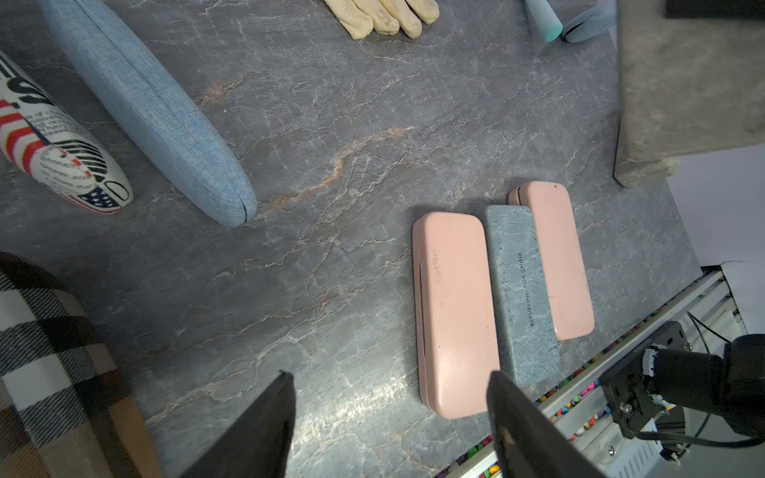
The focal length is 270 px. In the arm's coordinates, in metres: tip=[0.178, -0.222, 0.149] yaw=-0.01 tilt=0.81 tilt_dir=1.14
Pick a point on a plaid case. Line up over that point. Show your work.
Plaid case: at (73, 425)
Going straight down, the gripper lands at: (318, 344)
Gap right in the image ≈ -0.116 m
Gap up in the image ≈ -0.021 m
Image right, in the arm's axes = (cos(yaw), sin(yaw)) = (cos(-0.01), sin(-0.01)) = (1.000, -0.010)
Image up, in the arm's axes = (-sin(yaw), cos(yaw)) = (0.010, 1.000)
Move = gap right × image right + gap up × image up = -0.116 × (1.000, -0.010) + (-0.021) × (0.010, 1.000) = (-0.116, -0.020) m
Target = tip + move = (0.178, -0.222) + (-0.116, -0.020) = (0.062, -0.242) m
Distance to move = √((-0.116)² + (-0.020)²) = 0.118 m
Already lined up (within 0.02 m)? 0.118 ≥ 0.02, so no
